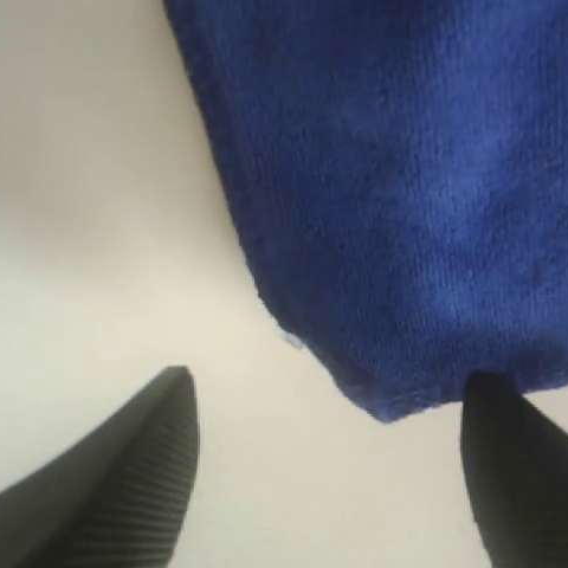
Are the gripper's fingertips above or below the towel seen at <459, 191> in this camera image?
Below

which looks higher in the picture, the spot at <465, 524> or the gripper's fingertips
The gripper's fingertips

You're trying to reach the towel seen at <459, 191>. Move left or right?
Right!

